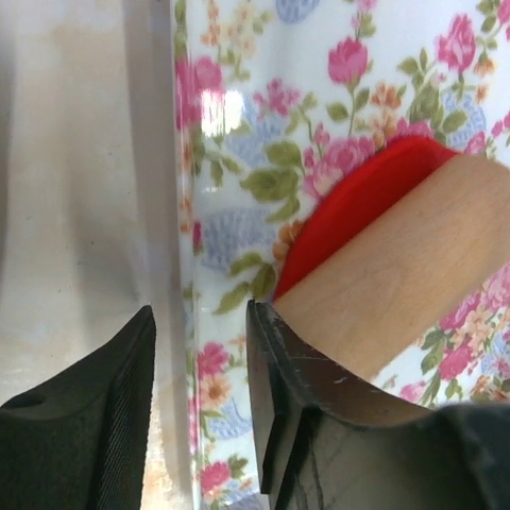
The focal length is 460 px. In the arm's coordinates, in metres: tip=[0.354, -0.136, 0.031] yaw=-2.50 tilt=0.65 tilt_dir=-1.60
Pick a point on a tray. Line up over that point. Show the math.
Tray: at (183, 191)
Where the gripper would land: (190, 297)
Offset right in the picture ~ -0.002 m
Offset up in the picture ~ 0.038 m
Picture right, in the arm's axes = (cos(yaw), sin(yaw)) = (cos(-2.50), sin(-2.50)) = (-0.801, -0.598)
Picture up, in the arm's axes = (-sin(yaw), cos(yaw)) = (0.598, -0.801)
Move = offset right * picture right + offset up * picture up = -0.002 * (-0.801, -0.598) + 0.038 * (0.598, -0.801) = (0.024, -0.029) m
Goal = tip + move = (0.354, -0.136) + (0.024, -0.029) = (0.378, -0.165) m
Distance to move = sqrt(0.024**2 + (-0.029)**2) = 0.038 m
Lined up to begin with (within 0.02 m)? 0.038 >= 0.02, so no
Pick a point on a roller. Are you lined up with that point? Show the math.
Roller: at (408, 261)
Where the gripper would land: (190, 297)
Offset right in the picture ~ 0.061 m
Offset up in the picture ~ 0.017 m
Picture right, in the arm's axes = (cos(yaw), sin(yaw)) = (cos(-2.50), sin(-2.50)) = (-0.801, -0.598)
Picture up, in the arm's axes = (-sin(yaw), cos(yaw)) = (0.598, -0.801)
Move = offset right * picture right + offset up * picture up = 0.061 * (-0.801, -0.598) + 0.017 * (0.598, -0.801) = (-0.039, -0.050) m
Goal = tip + move = (0.354, -0.136) + (-0.039, -0.050) = (0.315, -0.186) m
Distance to move = sqrt((-0.039)**2 + (-0.050)**2) = 0.063 m
Lined up (within 0.02 m)? 0.063 >= 0.02, so no
